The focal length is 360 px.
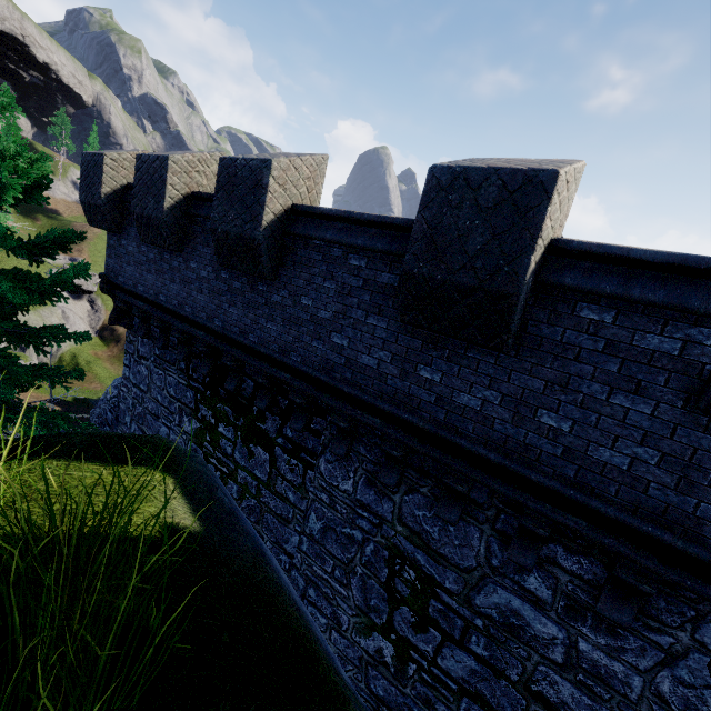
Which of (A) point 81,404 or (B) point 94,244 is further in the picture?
(B) point 94,244

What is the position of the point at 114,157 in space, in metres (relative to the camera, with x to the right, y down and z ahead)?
(-5.87, -4.84, 8.68)

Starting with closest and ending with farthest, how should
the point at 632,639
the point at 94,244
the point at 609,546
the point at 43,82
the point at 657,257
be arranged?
the point at 657,257 → the point at 609,546 → the point at 632,639 → the point at 94,244 → the point at 43,82

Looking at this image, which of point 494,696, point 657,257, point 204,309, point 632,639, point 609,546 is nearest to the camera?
point 657,257

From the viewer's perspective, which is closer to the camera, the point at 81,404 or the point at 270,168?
the point at 270,168

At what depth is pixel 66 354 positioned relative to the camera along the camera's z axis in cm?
3959

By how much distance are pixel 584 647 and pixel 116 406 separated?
43.4ft

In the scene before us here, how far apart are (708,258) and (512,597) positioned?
4479mm

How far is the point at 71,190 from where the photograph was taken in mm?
68688

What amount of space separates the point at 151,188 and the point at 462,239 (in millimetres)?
6759

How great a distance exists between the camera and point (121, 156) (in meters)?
8.78

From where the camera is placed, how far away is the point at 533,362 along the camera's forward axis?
156 inches

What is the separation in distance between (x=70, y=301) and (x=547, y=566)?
5877 cm

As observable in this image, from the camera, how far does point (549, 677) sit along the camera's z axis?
4.52 m

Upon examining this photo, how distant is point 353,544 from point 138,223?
8.05 metres

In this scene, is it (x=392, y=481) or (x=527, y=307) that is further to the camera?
(x=392, y=481)

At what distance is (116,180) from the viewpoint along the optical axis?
884cm

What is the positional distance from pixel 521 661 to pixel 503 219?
5.57 m

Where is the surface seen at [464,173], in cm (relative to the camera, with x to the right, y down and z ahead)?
(115, -192, 375)

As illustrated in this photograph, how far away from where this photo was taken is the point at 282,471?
7.09m

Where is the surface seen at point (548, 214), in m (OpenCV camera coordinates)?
(1.83, -1.33, 3.38)

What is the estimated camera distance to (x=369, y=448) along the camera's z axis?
587cm

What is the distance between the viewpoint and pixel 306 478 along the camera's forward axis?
6.73 metres
